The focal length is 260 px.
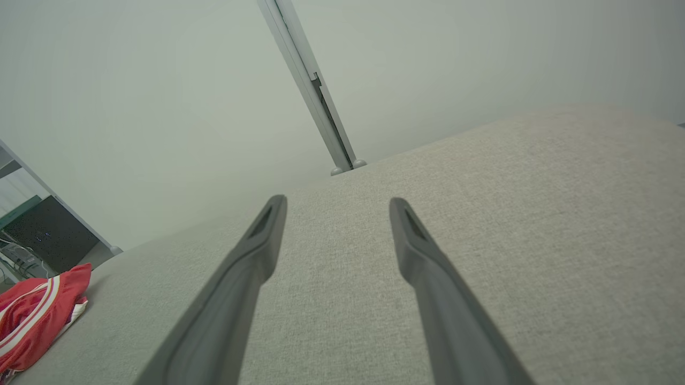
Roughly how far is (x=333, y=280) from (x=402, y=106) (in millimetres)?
536

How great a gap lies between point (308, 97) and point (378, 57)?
0.635 feet

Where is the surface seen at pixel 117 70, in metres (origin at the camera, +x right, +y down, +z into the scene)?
(-0.586, -0.311, 0.661)

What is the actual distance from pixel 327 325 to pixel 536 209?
0.211 m

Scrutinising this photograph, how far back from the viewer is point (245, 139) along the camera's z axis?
0.740m

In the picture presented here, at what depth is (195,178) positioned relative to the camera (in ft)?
2.688

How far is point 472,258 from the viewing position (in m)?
0.216

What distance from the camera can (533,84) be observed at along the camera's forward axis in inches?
24.05

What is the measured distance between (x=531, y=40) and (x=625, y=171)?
488 millimetres

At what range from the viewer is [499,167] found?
11.80 inches

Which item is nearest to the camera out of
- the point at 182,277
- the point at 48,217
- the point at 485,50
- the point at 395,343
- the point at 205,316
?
the point at 205,316

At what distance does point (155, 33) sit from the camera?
0.612m

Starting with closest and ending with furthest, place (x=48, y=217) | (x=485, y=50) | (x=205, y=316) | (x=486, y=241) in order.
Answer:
(x=205, y=316) < (x=486, y=241) < (x=485, y=50) < (x=48, y=217)

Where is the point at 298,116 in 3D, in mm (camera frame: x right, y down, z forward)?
(-114, -193, 696)

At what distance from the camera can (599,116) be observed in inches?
12.36

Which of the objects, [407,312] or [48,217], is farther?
[48,217]

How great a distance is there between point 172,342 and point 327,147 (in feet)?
2.298

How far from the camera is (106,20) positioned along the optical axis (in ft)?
1.969

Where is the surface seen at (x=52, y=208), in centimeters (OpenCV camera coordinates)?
(-188.1, 12.8, 161.1)

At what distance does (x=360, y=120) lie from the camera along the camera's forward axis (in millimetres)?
692

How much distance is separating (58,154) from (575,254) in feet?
4.145

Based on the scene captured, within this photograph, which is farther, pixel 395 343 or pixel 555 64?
pixel 555 64

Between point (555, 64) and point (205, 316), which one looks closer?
point (205, 316)
